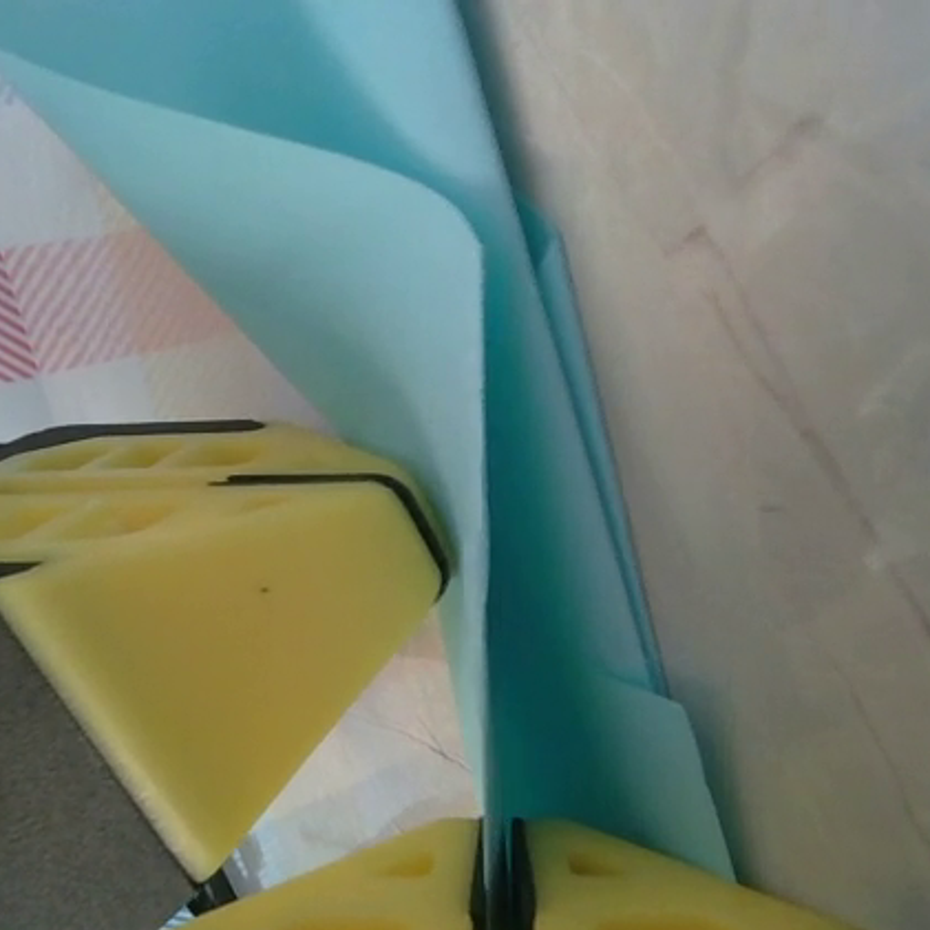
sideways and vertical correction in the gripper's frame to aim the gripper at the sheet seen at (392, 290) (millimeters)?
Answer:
11 millimeters left; 57 millimeters up.
